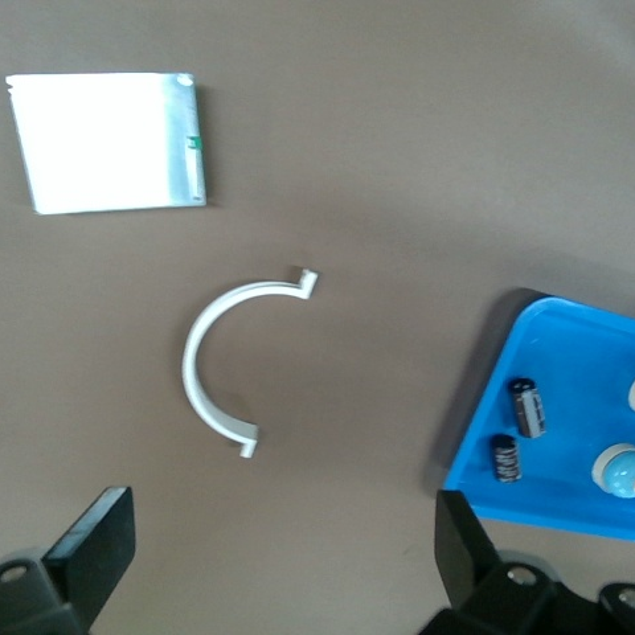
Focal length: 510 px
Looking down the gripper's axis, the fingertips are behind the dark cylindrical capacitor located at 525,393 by 15 inches.
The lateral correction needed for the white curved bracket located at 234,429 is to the left.
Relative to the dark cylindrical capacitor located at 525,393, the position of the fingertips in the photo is lower.
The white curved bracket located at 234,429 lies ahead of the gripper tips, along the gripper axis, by 13 inches.
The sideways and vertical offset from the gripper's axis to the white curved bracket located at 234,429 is 3 inches to the left and 3 inches down.
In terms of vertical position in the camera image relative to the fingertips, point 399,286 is further up.
